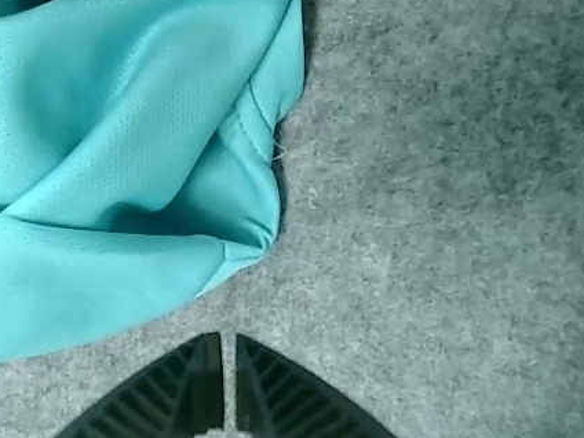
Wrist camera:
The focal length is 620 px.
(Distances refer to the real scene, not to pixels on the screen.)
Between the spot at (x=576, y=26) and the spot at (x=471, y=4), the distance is 0.029m.
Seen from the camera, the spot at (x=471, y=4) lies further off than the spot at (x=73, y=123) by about 0.026m.
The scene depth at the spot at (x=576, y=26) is 0.181m.
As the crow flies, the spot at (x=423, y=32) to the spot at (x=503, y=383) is 0.112m.
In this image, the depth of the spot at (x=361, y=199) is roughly 0.187m.
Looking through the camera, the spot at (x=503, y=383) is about 0.204m away.
